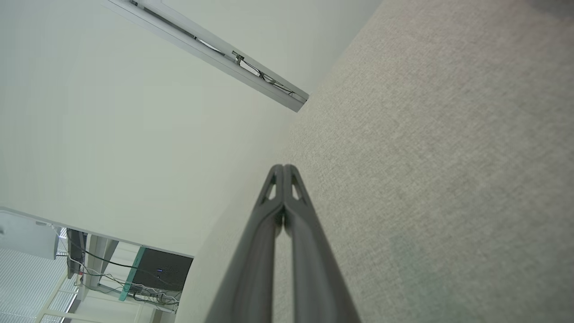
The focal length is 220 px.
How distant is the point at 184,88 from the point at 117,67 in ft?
0.61

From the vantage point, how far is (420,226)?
0.13 metres

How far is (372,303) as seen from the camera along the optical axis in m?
0.14

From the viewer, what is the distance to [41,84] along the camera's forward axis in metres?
0.60

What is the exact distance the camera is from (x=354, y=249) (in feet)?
0.54

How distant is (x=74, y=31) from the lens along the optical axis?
0.54 meters

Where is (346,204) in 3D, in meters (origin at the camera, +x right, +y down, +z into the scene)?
(0.052, 0.039, 0.188)

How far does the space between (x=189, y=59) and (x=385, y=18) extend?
1.746 feet

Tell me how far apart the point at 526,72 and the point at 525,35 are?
0.091ft

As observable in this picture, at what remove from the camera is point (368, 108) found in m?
0.21

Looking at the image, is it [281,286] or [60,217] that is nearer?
[281,286]

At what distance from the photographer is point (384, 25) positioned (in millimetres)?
259

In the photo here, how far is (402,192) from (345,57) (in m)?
0.24

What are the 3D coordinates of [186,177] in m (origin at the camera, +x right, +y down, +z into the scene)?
(-0.385, 0.072, 0.847)

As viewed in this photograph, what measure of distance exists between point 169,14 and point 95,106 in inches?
14.54

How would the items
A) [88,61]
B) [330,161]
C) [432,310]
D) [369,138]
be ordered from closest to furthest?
[432,310] → [369,138] → [330,161] → [88,61]

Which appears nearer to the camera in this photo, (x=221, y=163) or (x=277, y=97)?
(x=277, y=97)

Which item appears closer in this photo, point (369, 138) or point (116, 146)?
point (369, 138)

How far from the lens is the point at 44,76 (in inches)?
23.24

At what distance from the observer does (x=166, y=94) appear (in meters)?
0.66

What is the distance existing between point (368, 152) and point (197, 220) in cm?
97.1

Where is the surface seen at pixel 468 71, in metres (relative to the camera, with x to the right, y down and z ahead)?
(0.122, -0.059, 0.143)

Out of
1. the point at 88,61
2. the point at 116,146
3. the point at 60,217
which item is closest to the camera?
the point at 88,61
